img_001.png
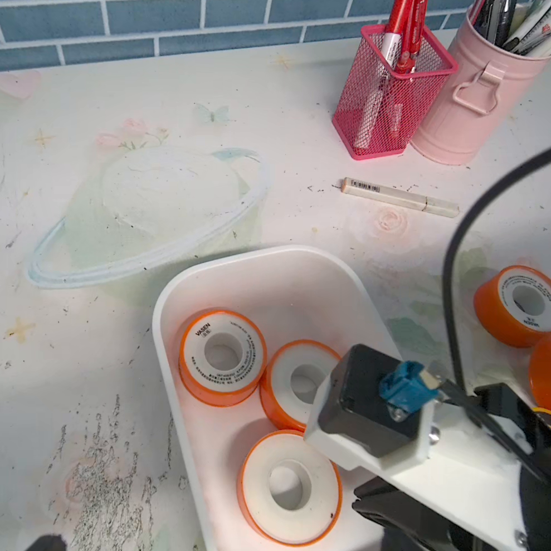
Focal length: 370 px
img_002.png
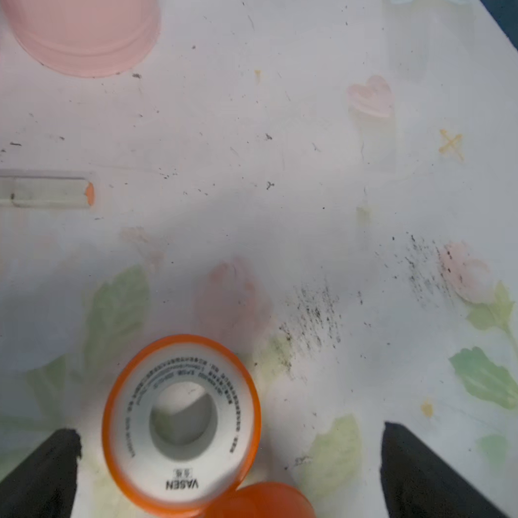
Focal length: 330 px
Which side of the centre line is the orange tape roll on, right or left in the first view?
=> right
